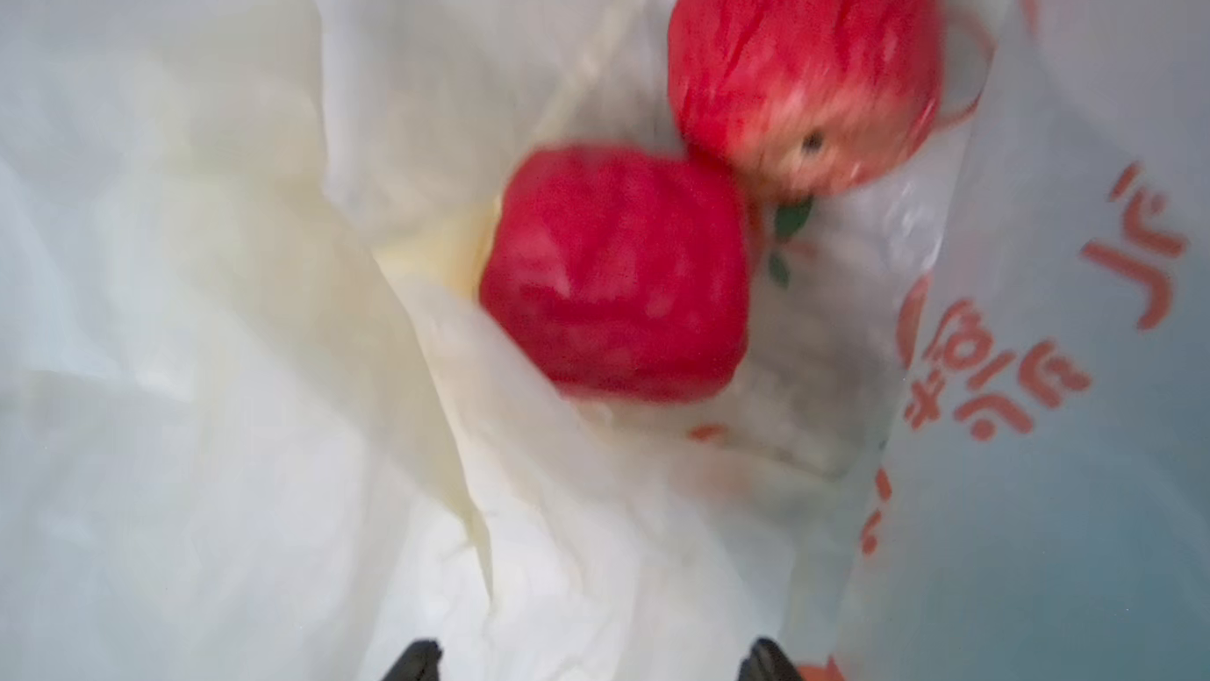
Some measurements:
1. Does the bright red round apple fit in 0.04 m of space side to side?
no
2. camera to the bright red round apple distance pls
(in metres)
around 0.135 m
